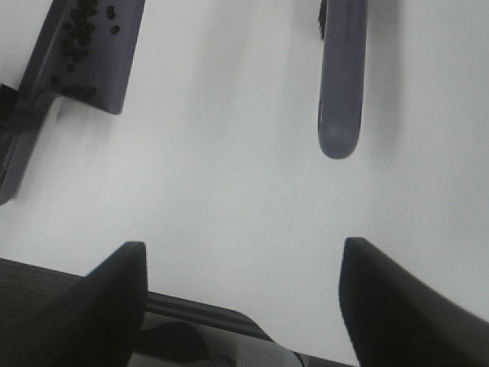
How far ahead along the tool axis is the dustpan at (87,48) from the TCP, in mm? Close to 383 millimetres.
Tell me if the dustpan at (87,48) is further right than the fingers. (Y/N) N
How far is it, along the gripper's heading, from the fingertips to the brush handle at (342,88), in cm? About 16.3 centimetres.
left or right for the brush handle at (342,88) The brush handle at (342,88)? right.
